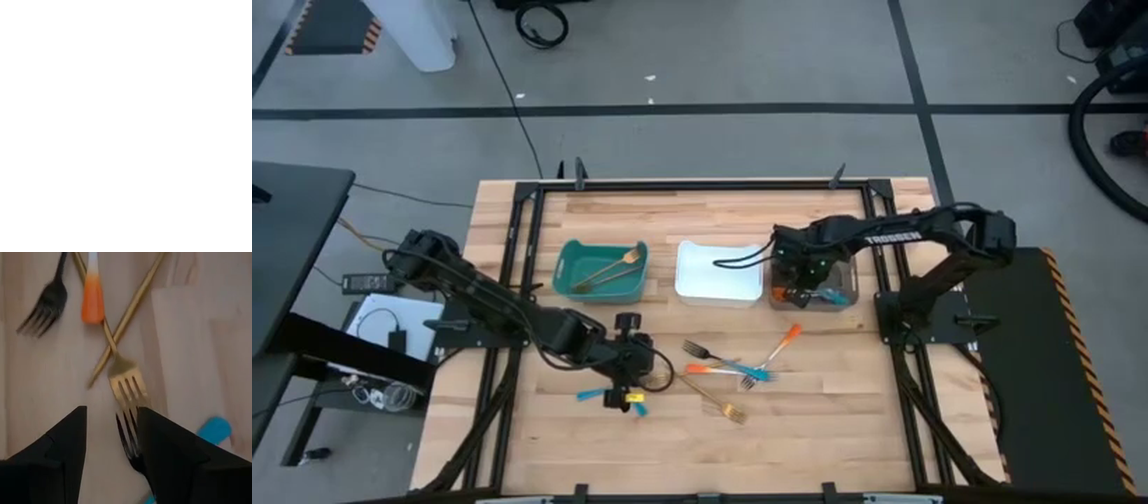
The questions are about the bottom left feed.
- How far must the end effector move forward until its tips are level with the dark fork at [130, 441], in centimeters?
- 5.9 cm.
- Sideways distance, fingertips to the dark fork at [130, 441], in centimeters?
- Right: 1.8 cm.
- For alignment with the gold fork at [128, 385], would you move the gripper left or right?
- Right.
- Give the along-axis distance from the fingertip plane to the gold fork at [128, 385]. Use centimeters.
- 8.3 cm.
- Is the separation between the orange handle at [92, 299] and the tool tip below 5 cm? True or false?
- False.
